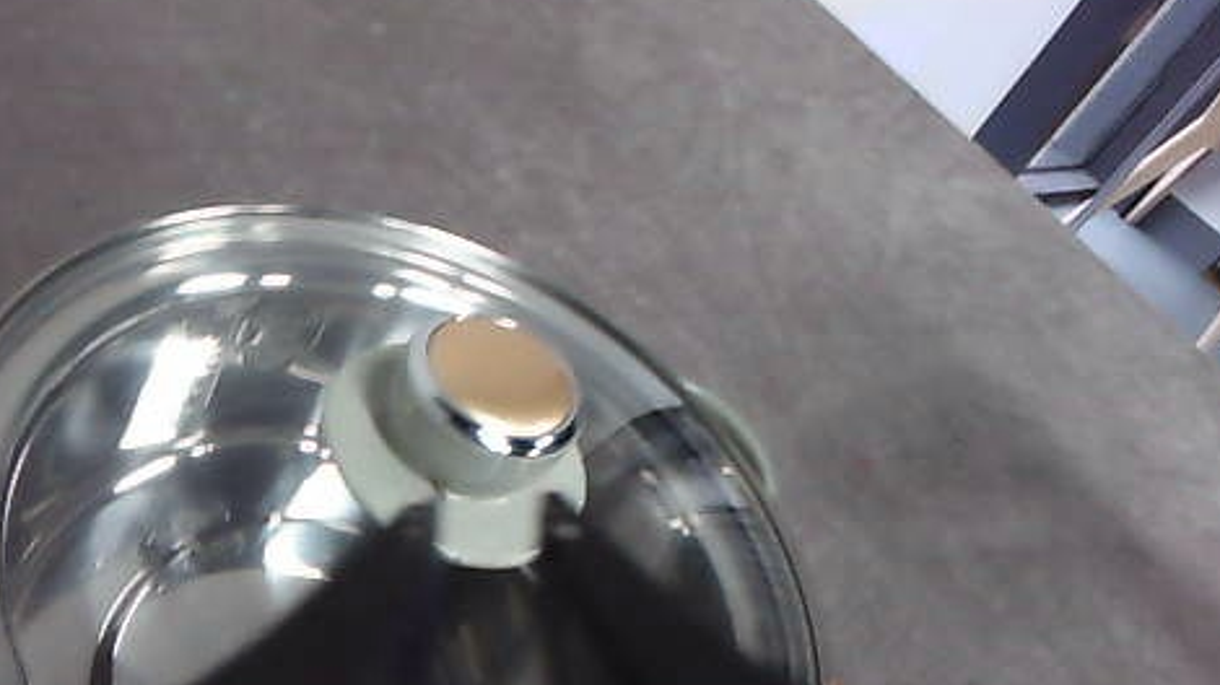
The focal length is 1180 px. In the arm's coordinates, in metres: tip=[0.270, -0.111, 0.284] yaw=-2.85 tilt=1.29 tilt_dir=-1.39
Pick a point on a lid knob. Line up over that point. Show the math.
Lid knob: pixel (476, 411)
Spot straight below the gripper: below the image
Offset right in the image ≈ 0.029 m
Offset up in the image ≈ 0.111 m
Image right, in the arm's axes = (cos(yaw), sin(yaw)) = (cos(-2.85), sin(-2.85)) = (-0.958, -0.287)
Image up, in the arm's axes = (-sin(yaw), cos(yaw)) = (0.287, -0.958)
Move = offset right · image right + offset up · image up = 0.029 · (-0.958, -0.287) + 0.111 · (0.287, -0.958) = (0.004, -0.115) m
Goal = tip + move = (0.270, -0.111) + (0.004, -0.115) = (0.274, -0.226) m
Length of the move = √(0.004² + (-0.115)²) = 0.115 m
Lined up already (within 0.02 m)? 0.115 ≥ 0.02, so no
